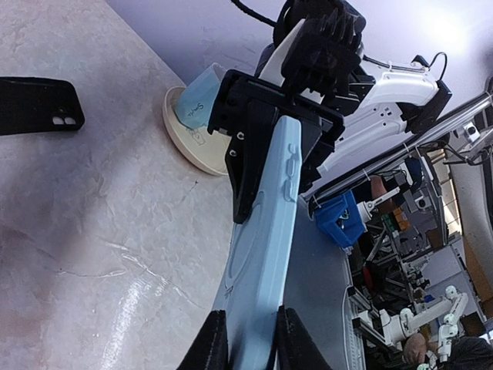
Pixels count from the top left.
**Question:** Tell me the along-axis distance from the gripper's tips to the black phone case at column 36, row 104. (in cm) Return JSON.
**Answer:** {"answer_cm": 19.1}

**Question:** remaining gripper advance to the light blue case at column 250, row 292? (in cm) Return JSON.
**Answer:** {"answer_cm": 0.5}

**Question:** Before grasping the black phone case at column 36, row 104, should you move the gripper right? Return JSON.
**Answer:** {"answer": false}

